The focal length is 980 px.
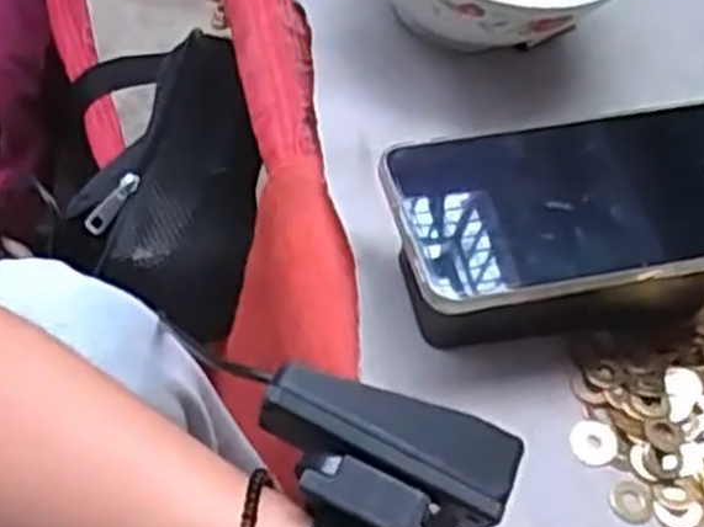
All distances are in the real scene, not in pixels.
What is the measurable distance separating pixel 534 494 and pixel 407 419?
14.7 centimetres

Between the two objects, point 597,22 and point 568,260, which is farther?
point 597,22

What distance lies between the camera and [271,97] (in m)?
0.492

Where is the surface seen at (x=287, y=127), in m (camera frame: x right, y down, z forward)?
(-0.033, -0.067, 0.482)

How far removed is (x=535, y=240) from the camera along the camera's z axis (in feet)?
1.311

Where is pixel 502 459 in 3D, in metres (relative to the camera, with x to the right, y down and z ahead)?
(0.039, 0.052, 0.270)

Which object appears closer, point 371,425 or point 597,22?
point 371,425

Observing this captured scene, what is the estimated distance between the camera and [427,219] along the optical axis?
1.286 feet

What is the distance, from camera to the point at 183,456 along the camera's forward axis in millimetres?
275

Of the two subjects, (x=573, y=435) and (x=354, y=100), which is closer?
(x=573, y=435)

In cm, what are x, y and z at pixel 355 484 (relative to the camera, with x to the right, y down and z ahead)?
(0.0, 5.8, 26.1)

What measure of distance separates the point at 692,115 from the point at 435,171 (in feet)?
0.391

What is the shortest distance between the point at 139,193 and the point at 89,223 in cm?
3.6

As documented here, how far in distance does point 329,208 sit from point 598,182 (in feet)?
0.380

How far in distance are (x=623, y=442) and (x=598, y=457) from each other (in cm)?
1.2

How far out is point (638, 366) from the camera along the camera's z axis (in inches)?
17.17

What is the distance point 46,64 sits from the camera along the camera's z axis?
0.875 m

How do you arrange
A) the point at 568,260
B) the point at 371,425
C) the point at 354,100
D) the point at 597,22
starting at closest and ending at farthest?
1. the point at 371,425
2. the point at 568,260
3. the point at 354,100
4. the point at 597,22

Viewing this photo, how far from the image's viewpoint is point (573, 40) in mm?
547

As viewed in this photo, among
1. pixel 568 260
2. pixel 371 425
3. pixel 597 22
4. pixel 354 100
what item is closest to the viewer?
pixel 371 425

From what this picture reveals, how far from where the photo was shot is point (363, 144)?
0.478 meters

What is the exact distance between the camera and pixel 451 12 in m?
0.462

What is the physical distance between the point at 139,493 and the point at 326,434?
5.4cm
